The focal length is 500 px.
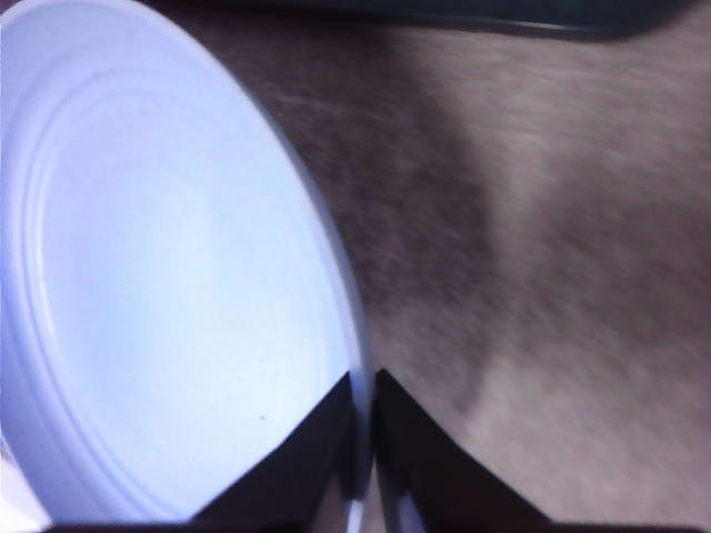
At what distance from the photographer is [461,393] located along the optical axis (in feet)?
0.463

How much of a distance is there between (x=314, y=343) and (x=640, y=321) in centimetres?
8.0

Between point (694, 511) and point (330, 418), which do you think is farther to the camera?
point (694, 511)

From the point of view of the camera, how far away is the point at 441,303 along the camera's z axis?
5.53 inches

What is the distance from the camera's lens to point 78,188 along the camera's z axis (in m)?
0.171

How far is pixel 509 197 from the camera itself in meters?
0.128

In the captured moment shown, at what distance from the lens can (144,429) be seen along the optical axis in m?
0.183

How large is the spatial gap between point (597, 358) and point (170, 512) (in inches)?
5.90

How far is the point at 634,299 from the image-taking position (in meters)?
0.119

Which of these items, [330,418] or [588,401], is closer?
[330,418]

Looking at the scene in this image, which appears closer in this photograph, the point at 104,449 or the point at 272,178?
the point at 272,178

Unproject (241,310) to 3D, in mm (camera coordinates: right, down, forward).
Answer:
(-36, 13, 146)

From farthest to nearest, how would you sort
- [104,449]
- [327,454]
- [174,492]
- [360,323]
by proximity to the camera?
[104,449] > [174,492] > [360,323] > [327,454]

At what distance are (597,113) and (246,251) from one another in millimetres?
95

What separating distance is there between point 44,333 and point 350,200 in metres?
0.143

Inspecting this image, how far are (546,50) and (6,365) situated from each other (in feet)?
0.738

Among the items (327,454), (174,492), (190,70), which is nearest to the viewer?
(327,454)

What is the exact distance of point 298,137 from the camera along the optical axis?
15.4 cm

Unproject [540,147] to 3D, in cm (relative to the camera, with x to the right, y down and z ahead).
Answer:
(4.3, -2.9, 12.4)

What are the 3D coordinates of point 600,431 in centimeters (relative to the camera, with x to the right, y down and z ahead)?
(5.9, 4.2, 12.6)

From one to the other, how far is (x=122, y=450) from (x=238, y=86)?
5.91 inches

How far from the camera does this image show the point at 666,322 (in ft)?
0.382

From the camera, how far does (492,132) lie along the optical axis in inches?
5.05
